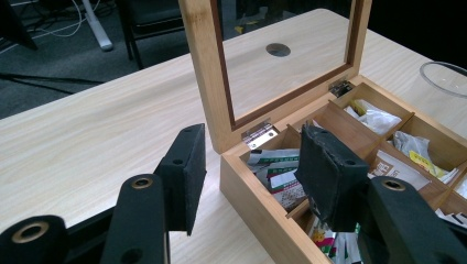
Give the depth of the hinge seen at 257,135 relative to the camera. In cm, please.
24.2
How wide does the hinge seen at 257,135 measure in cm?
1.8
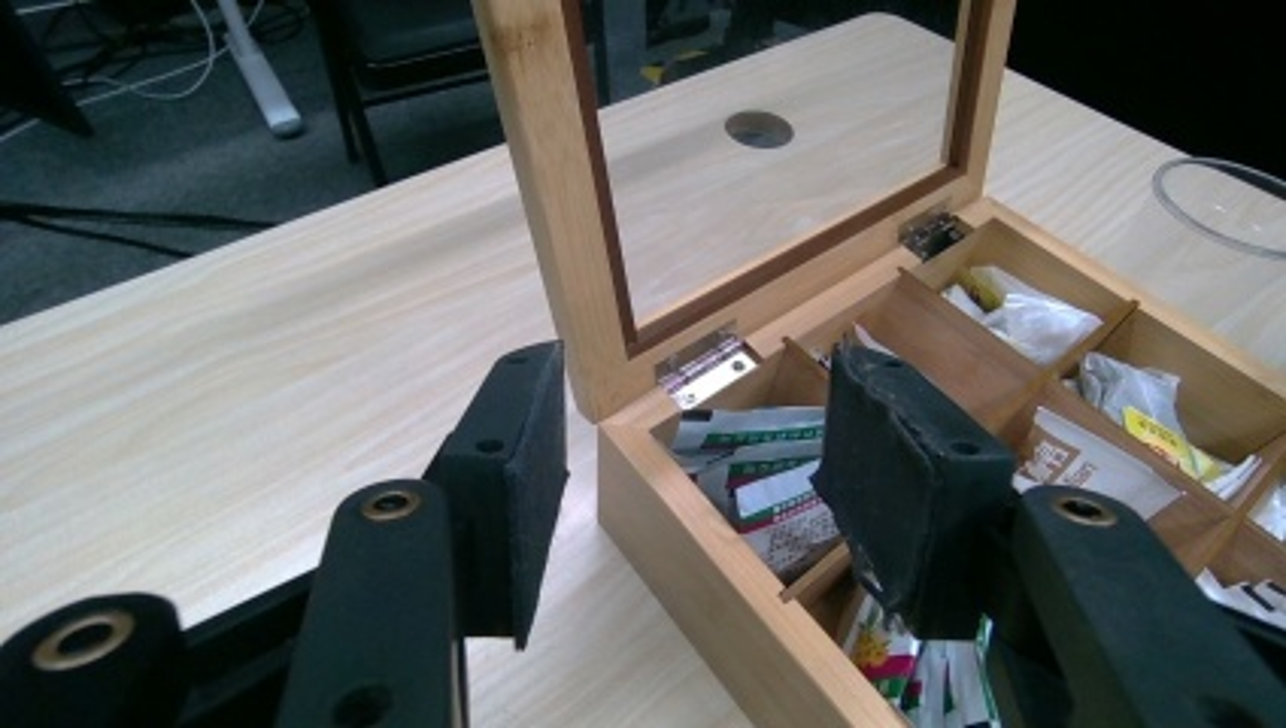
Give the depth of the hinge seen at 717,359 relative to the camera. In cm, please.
24.2
